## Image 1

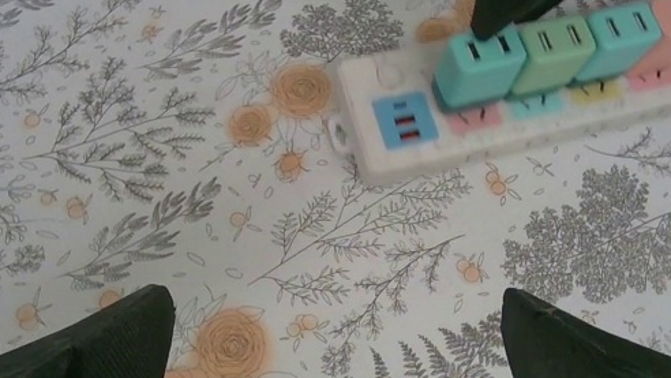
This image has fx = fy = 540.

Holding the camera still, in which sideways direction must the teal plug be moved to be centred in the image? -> left
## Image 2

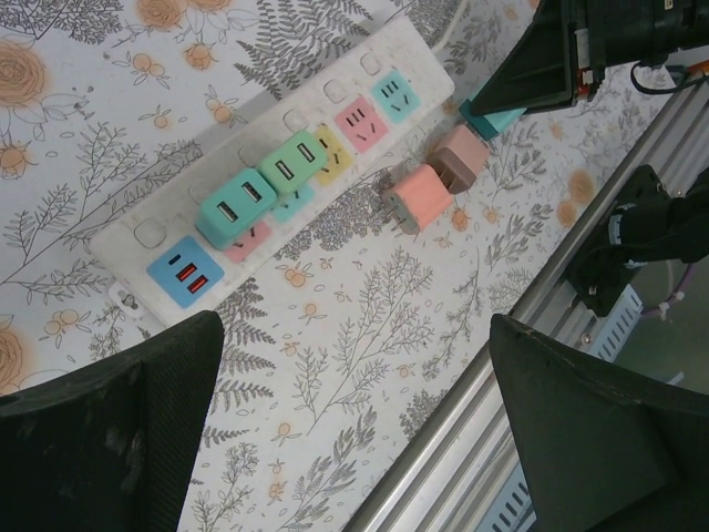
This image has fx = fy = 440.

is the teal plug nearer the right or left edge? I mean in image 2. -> left
